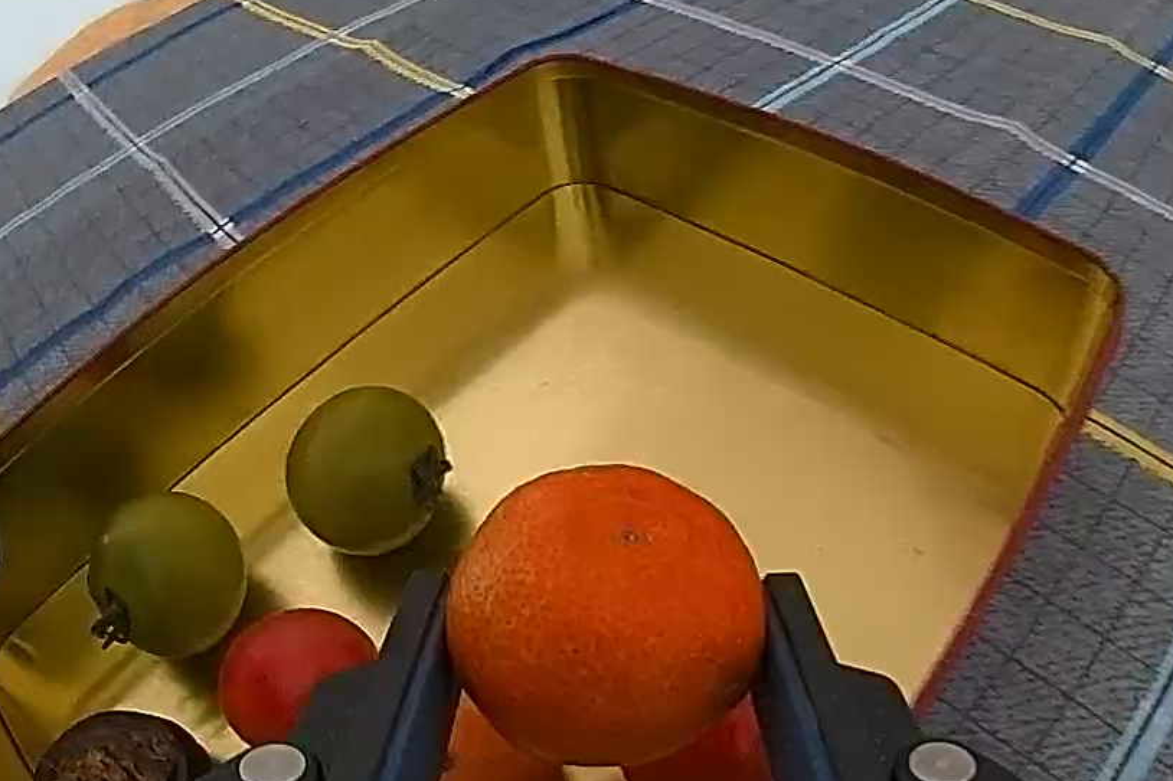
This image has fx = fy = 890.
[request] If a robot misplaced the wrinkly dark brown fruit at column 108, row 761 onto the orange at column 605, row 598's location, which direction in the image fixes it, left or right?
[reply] left
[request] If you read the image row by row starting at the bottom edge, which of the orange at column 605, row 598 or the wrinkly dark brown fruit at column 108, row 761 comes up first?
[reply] the wrinkly dark brown fruit
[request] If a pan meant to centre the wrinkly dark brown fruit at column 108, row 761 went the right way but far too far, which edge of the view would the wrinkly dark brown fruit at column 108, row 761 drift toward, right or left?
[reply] right
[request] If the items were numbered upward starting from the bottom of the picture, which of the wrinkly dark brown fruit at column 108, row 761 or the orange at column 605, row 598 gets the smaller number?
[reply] the wrinkly dark brown fruit
